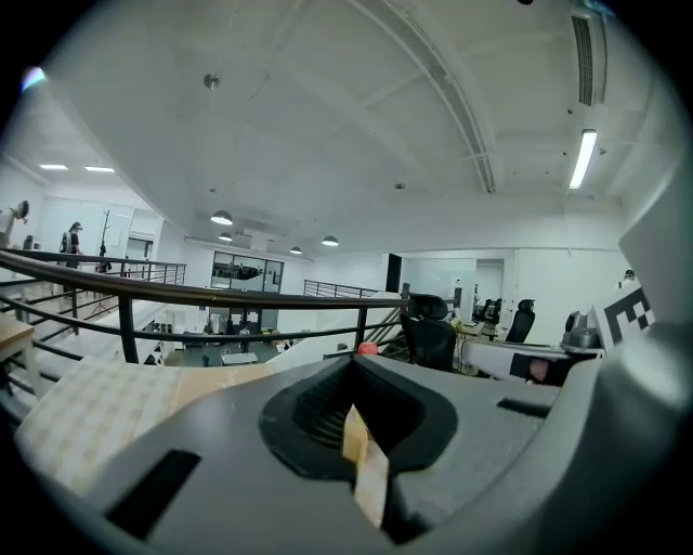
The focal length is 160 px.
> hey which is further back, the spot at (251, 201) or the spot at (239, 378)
The spot at (251, 201).
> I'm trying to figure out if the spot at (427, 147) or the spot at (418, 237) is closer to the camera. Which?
The spot at (427, 147).
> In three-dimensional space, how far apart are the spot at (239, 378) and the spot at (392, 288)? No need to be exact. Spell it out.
Five hundred twenty-nine centimetres.
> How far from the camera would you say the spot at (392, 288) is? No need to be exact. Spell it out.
Five hundred forty centimetres.
